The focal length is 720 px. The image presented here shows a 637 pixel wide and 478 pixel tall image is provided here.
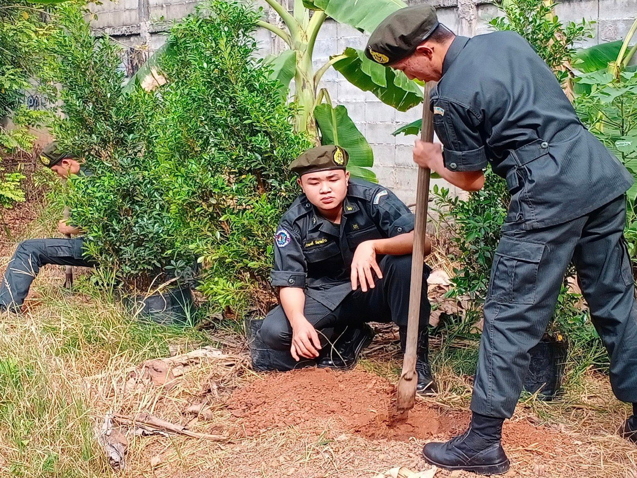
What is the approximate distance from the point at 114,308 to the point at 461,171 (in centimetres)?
285

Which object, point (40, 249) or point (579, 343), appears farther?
point (40, 249)

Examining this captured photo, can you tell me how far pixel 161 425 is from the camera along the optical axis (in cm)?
366

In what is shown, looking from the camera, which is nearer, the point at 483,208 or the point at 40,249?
the point at 483,208

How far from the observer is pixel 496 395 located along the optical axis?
2.91 m

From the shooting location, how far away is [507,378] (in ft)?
9.53

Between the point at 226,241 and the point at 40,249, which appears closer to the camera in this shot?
the point at 226,241

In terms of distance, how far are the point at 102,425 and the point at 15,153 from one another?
6502 mm

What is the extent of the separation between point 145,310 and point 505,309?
2.96 metres

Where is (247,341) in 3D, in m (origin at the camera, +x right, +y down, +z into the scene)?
(-0.45, 0.65, 4.58)

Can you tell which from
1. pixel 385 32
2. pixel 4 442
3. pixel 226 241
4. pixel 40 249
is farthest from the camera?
pixel 40 249

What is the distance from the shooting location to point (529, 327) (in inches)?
115

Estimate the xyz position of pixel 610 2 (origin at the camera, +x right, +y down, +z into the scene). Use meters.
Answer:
(2.30, -1.86, 5.70)

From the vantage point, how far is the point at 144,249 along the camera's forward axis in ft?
17.1

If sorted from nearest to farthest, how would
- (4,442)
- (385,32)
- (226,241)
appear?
(385,32), (4,442), (226,241)

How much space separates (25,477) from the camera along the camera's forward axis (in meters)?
3.22

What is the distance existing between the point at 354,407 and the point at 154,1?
7153 millimetres

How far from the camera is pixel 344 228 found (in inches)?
163

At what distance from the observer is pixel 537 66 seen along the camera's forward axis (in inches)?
115

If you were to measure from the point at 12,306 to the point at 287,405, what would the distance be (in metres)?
2.76

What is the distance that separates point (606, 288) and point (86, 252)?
11.8ft

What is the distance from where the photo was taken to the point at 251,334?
442 cm

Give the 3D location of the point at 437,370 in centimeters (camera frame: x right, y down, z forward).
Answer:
(67, 74, 410)
